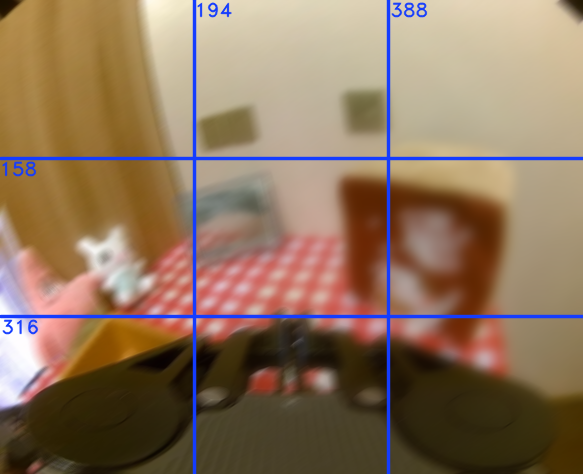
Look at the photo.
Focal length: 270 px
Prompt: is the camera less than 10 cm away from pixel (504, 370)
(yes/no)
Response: no

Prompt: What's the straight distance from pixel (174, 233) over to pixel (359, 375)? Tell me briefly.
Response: Best guess: 78.3 cm.

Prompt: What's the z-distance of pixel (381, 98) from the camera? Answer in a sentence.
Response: The depth is 43.6 cm.

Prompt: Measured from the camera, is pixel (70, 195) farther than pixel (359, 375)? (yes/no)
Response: yes

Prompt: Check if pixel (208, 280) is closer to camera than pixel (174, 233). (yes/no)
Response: yes

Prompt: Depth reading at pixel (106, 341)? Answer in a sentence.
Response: Its depth is about 34.2 cm.

